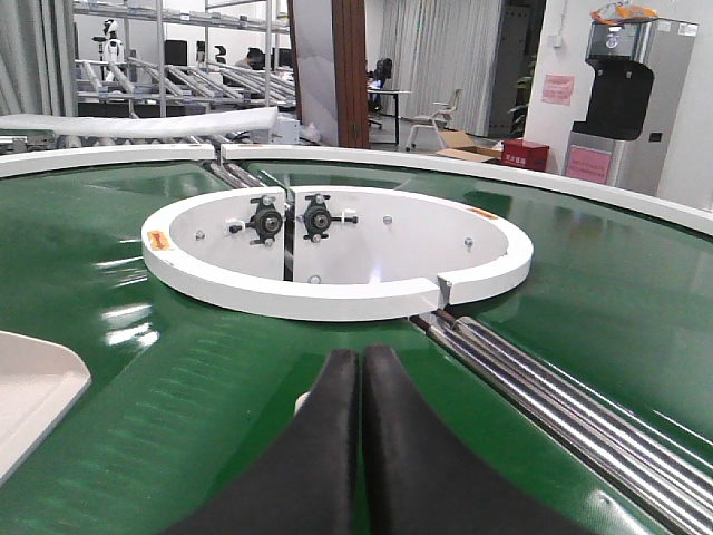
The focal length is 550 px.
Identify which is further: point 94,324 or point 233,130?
point 233,130

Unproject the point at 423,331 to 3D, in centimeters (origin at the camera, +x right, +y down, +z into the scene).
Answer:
(8.5, 10.7, 70.0)

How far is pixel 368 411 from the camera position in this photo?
0.098 m

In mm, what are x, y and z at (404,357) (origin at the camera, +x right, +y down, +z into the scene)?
(54, 123, 615)

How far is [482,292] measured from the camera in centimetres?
76.0

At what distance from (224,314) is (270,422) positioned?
21.5 centimetres

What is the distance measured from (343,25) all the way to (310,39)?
262 mm

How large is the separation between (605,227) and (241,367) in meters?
0.935

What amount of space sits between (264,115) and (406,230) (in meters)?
1.030

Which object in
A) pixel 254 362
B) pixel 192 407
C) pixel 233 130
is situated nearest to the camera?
pixel 192 407

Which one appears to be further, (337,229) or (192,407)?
(337,229)

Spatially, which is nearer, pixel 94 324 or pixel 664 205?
pixel 94 324

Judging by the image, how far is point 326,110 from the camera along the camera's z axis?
2.235 m

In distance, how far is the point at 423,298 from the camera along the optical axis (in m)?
0.701

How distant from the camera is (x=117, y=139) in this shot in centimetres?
196.4

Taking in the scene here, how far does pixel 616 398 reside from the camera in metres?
0.577

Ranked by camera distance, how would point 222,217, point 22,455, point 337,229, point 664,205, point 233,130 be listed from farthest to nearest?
point 233,130 → point 664,205 → point 337,229 → point 222,217 → point 22,455

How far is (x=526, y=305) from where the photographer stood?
0.782 metres

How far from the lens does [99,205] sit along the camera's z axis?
3.520 feet

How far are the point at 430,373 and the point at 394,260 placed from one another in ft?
2.040

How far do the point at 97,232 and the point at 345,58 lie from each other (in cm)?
135.3

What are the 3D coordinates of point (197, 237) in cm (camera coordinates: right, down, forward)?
(-28.7, -1.7, 99.3)

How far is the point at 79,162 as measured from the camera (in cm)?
134.8
